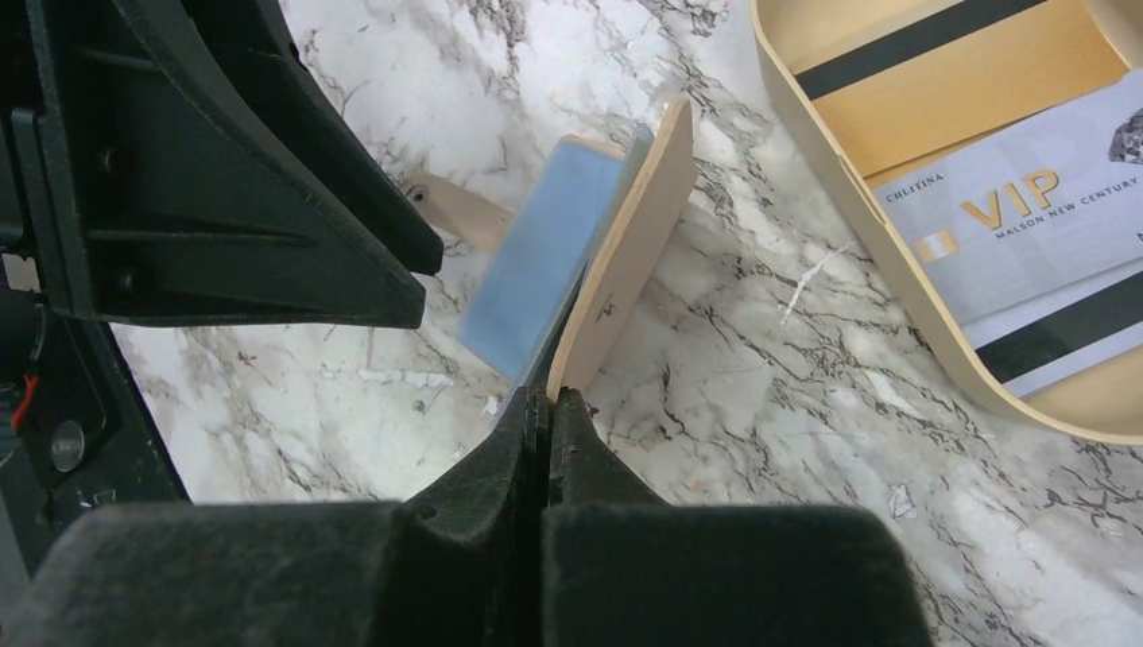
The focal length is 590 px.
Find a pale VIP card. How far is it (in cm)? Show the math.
Pixel: (1018, 214)
Endpoints: (1007, 128), (1076, 280)
Span in the image = sqrt((1076 - 1007)^2 + (280 - 128)^2) = 167 px
Actual span ≈ 5.3 cm
Distance = focal length * actual span / span in the image = 590 * 5.3 / 167 = 18.7 cm
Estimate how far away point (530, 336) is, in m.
0.229
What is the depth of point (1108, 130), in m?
0.178
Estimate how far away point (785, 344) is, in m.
0.216
